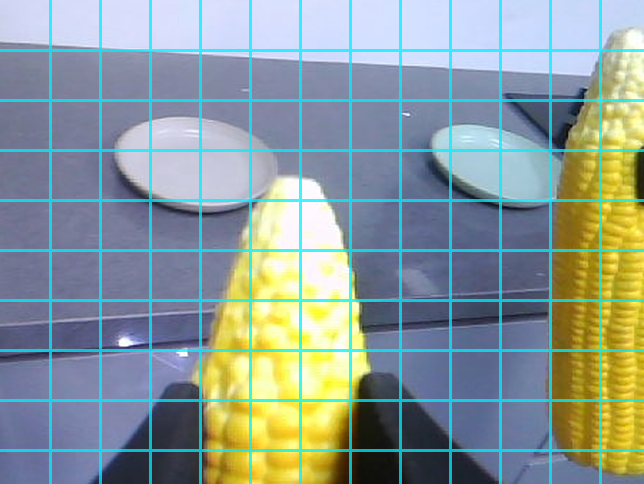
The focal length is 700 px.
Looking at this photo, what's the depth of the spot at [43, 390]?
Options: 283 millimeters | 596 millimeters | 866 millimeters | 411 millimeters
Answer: 596 millimeters
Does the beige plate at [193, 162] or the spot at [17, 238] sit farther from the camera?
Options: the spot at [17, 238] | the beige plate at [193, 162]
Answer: the beige plate at [193, 162]
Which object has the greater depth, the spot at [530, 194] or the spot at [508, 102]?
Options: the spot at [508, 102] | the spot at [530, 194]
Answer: the spot at [508, 102]
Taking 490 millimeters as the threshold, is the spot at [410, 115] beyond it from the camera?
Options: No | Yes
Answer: Yes
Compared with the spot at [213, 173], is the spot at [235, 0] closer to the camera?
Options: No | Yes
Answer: No
